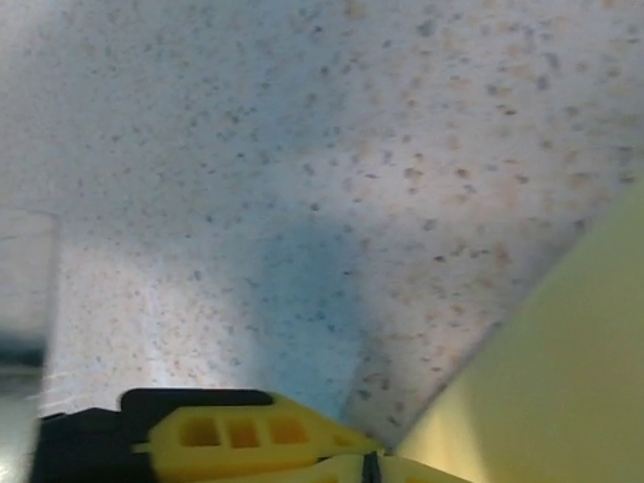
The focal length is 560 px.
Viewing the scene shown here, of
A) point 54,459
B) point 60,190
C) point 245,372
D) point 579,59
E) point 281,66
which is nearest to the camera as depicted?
point 579,59

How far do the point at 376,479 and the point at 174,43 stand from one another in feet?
0.61

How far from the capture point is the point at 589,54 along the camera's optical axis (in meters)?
0.10

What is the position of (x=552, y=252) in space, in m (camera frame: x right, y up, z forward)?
(0.045, -0.002, 0.106)

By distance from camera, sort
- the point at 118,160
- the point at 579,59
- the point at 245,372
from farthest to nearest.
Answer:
the point at 118,160, the point at 245,372, the point at 579,59

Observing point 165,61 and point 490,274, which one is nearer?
point 490,274

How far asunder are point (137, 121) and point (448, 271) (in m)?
0.17

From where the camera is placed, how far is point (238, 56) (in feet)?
0.60

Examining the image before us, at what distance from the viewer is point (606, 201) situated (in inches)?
3.79

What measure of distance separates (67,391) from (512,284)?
1.266 ft

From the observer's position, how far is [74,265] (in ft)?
1.16

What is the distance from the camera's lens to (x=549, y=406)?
107mm

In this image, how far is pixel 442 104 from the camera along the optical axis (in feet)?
0.40

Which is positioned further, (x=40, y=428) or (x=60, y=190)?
(x=60, y=190)

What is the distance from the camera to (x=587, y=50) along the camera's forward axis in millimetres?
96

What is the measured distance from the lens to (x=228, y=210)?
7.84 inches

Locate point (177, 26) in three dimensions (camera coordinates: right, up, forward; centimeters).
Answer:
(-5.2, 7.8, 21.2)

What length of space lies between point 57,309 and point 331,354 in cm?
30.1

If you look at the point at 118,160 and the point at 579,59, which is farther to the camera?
the point at 118,160

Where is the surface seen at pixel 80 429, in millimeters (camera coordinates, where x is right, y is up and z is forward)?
(-54, -43, 127)

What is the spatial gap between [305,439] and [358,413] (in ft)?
0.07

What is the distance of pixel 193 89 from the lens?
0.21 meters

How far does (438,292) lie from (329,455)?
4.9 cm
